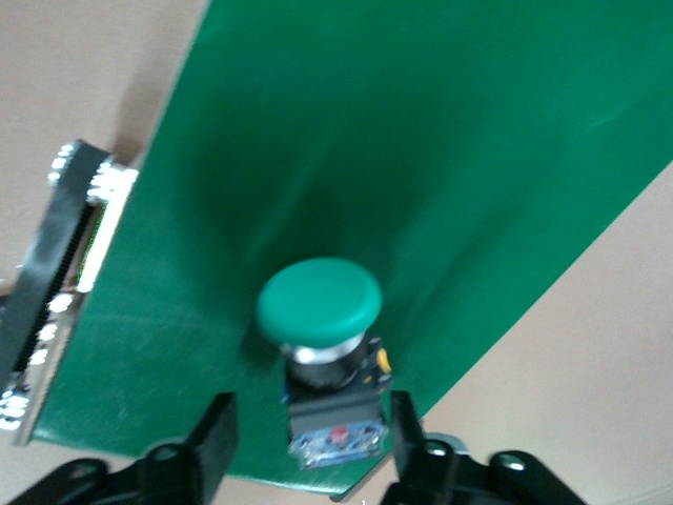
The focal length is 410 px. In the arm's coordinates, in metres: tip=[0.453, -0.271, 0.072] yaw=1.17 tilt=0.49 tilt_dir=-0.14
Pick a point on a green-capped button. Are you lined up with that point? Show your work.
Green-capped button: at (319, 302)
Spot straight below the gripper: (312, 393)
Offset right in the picture ~ 0.004 m
Offset up in the picture ~ 0.065 m
Picture right, in the arm's axes = (cos(yaw), sin(yaw)) = (cos(1.17), sin(1.17)) = (0.390, 0.921)
Picture up, in the arm's axes = (-sin(yaw), cos(yaw)) = (-0.921, 0.390)
Move = offset right * picture right + offset up * picture up = 0.004 * (0.390, 0.921) + 0.065 * (-0.921, 0.390) = (-0.058, 0.029) m
Goal = tip + move = (0.453, -0.271) + (-0.058, 0.029) = (0.395, -0.242) m
Length of the move = sqrt((-0.058)**2 + 0.029**2) = 0.065 m
Lined up (within 0.02 m)? 0.065 >= 0.02, so no
